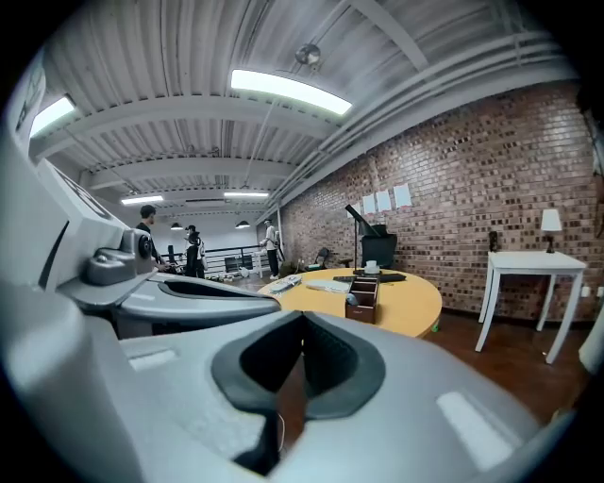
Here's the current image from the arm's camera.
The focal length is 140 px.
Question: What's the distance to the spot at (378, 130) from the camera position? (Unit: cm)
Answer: Depth: 176.2 centimeters.

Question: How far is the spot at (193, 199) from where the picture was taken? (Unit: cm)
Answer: That's 407.1 centimeters.

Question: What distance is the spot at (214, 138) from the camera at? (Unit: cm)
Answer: I'd say 204.0 centimeters.

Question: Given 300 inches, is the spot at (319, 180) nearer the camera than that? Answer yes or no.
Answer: Yes.

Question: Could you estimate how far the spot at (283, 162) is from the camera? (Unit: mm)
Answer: Around 3332 millimeters.

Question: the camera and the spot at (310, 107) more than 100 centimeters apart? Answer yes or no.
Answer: Yes.

